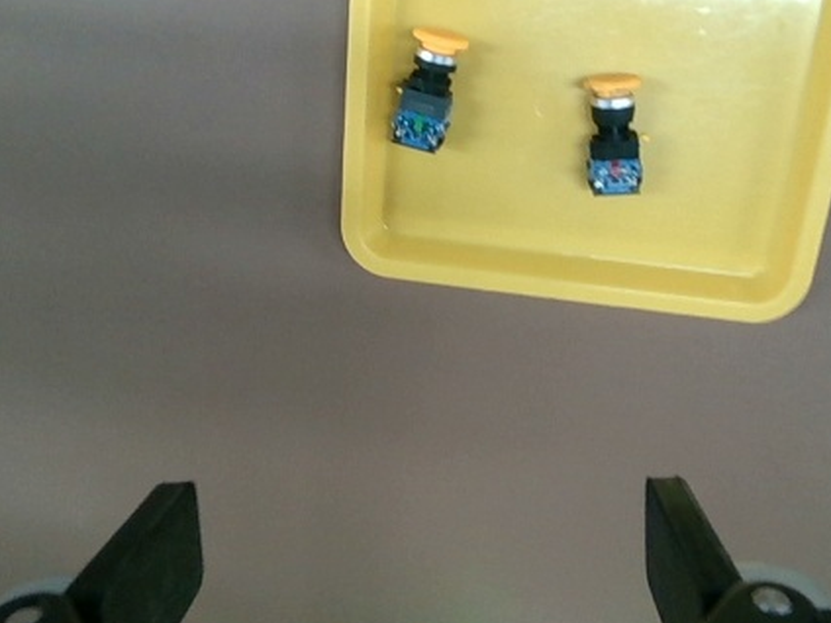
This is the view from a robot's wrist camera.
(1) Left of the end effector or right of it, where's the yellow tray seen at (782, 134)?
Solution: right
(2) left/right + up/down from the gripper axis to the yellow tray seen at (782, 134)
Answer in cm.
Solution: 22.9 to the right / 7.4 up
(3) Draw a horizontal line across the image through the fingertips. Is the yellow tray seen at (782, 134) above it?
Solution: yes
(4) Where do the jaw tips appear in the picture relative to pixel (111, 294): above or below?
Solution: below
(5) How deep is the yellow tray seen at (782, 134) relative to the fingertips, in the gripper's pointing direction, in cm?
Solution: 36.9
